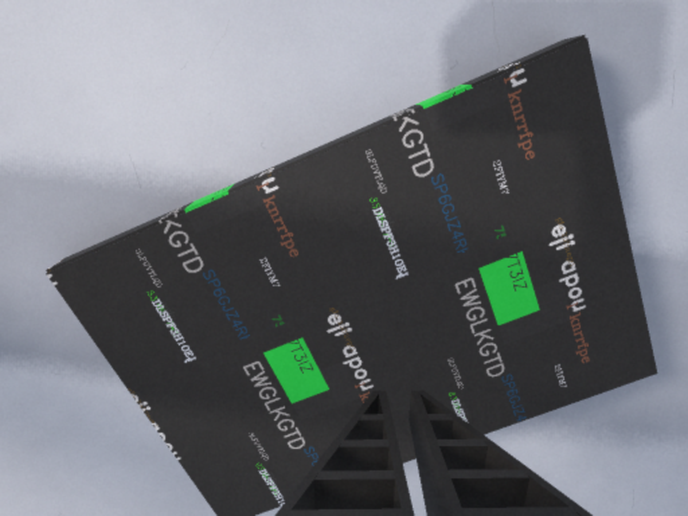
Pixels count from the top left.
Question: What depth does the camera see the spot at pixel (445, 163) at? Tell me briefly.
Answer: About 14.2 cm.

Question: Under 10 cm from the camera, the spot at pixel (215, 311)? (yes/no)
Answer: No.

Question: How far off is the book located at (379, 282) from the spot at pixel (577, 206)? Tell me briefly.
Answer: Looks like 6.9 cm.

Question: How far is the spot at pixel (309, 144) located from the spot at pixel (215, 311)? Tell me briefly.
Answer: The distance is about 6.5 cm.

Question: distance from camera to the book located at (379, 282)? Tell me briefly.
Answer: It's 15.5 cm away.

